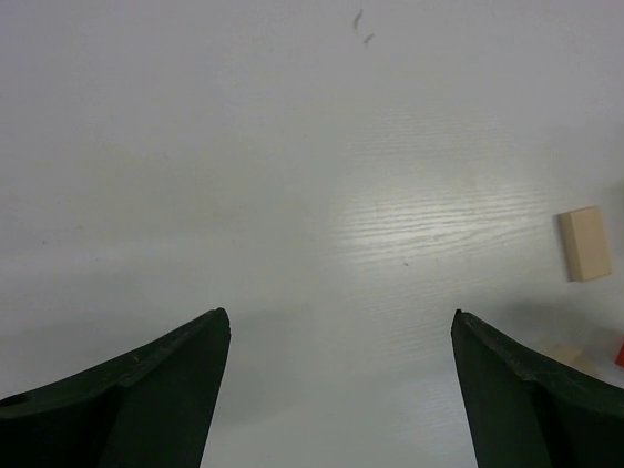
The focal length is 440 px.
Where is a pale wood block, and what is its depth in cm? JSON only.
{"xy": [587, 252], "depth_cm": 36.2}
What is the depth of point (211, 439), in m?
0.322
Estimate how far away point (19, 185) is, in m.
0.298
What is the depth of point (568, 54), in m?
0.371
